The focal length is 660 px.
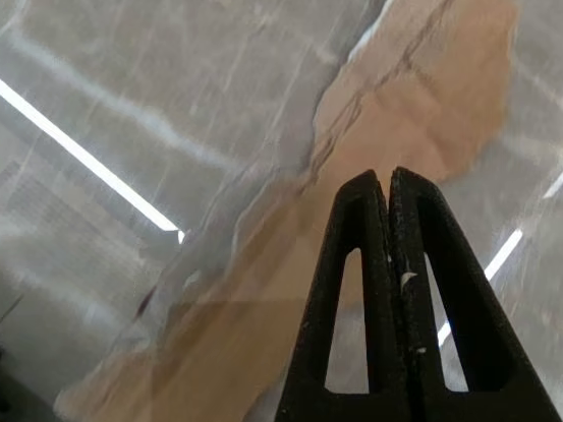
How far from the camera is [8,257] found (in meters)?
0.133

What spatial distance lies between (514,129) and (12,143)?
107mm

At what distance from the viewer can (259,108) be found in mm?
141

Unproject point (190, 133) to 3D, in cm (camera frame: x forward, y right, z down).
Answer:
(13.9, -1.8, -1.6)

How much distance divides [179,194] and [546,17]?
94mm

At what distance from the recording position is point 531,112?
14.8 cm

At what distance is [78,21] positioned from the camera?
0.453 feet

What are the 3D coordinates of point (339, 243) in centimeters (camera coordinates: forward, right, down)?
(10.6, 0.9, 0.5)

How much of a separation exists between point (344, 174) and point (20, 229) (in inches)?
2.59

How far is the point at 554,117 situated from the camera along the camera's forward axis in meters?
0.148

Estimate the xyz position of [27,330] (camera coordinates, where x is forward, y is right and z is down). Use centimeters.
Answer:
(13.3, -4.9, 2.3)

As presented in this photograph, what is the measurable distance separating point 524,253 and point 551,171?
0.066 feet

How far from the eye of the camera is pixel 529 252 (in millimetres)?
145

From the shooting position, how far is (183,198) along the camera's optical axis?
5.40 inches

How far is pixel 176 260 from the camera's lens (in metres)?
0.136

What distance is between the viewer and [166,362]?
0.134 meters

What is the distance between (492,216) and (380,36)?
0.047 metres

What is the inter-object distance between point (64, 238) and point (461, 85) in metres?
0.090
